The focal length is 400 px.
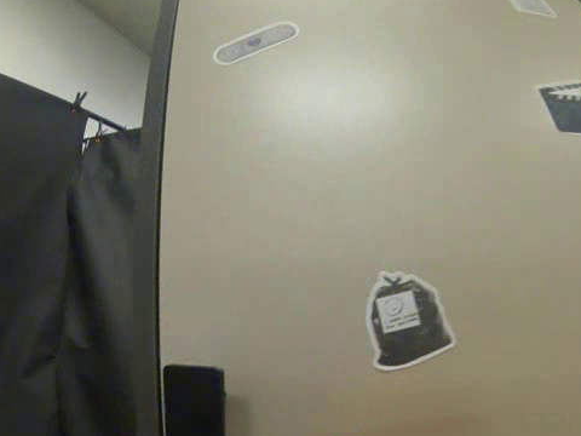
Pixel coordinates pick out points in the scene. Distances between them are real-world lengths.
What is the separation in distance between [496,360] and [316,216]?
0.13 m

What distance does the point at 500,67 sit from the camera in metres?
0.22

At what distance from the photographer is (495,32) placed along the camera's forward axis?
0.738 ft

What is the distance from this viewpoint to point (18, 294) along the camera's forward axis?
2.626 feet

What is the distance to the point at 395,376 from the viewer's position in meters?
0.18

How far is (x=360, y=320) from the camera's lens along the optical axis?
0.19 metres

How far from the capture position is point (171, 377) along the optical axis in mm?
166

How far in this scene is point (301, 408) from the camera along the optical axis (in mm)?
182

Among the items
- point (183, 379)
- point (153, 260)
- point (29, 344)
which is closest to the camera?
point (183, 379)

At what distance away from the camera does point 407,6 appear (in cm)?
24.5

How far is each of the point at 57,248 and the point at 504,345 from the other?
113.0cm

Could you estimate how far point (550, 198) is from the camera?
0.614 feet

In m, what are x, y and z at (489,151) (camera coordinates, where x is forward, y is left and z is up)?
(0.203, -0.116, 0.047)

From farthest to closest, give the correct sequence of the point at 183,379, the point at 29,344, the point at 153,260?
1. the point at 29,344
2. the point at 153,260
3. the point at 183,379

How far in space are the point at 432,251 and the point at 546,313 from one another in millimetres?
76

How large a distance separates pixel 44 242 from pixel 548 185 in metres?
1.15

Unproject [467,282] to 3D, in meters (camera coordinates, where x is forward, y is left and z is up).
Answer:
(0.185, -0.093, -0.034)

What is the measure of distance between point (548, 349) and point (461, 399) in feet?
0.19

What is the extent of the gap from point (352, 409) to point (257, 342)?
6.7 centimetres

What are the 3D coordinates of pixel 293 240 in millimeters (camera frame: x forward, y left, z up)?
(212, -2, -14)

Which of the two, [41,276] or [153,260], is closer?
[153,260]

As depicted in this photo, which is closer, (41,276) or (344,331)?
(344,331)

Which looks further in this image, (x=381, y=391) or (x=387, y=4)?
(x=387, y=4)
